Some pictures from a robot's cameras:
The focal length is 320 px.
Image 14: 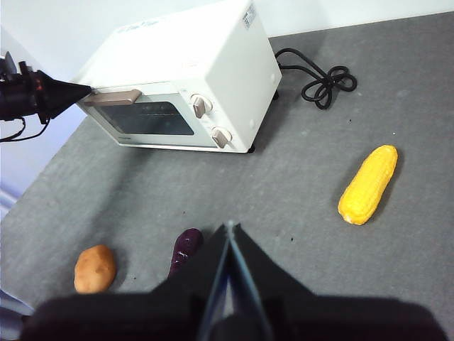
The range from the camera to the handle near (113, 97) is 0.554 m.
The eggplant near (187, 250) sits 0.487 m from the camera.
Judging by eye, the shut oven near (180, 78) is 0.464 m from the camera.
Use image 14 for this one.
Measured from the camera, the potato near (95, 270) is 0.525 m away.
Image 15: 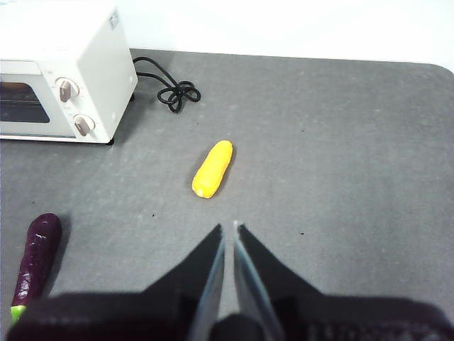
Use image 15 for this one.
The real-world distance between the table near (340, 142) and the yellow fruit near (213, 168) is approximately 0.271 m.
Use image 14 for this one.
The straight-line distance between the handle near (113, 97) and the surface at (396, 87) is 0.488 m.
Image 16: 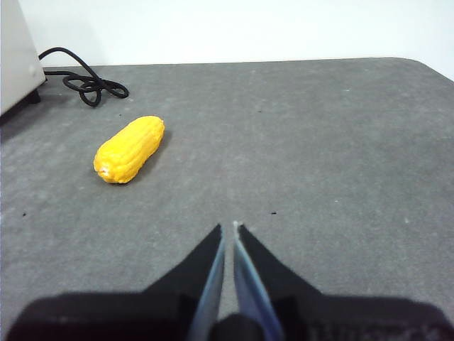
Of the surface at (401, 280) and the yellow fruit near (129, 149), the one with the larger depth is the yellow fruit near (129, 149).
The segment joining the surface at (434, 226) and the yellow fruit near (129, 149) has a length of 0.312 m.
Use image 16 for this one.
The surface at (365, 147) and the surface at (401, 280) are 0.203 m apart.
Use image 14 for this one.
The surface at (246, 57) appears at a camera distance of 0.531 m.
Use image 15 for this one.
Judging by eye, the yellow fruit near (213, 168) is 0.552 m from the camera.
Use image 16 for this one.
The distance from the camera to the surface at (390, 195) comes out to 0.331 m.
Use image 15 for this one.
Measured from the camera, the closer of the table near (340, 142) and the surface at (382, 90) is the table near (340, 142).
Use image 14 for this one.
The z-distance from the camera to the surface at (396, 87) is 0.556 m.
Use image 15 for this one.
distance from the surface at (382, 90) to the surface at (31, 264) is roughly 0.766 m
